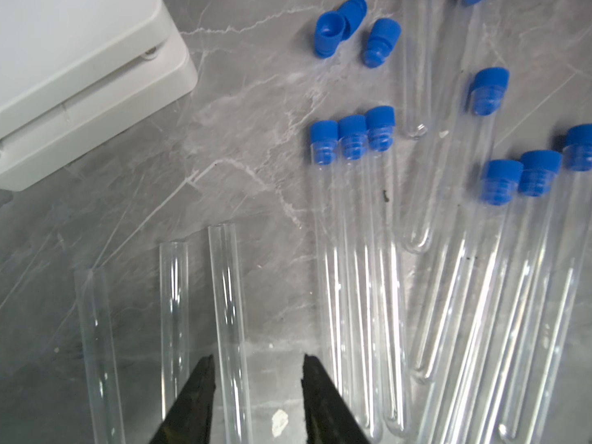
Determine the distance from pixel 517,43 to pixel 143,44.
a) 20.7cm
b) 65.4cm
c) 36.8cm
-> a
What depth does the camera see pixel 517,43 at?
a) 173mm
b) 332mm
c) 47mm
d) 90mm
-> a
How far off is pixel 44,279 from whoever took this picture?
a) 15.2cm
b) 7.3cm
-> a
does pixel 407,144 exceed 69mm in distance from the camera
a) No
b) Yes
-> b
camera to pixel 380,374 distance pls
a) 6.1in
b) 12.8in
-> a
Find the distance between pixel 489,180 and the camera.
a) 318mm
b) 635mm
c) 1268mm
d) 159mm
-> d
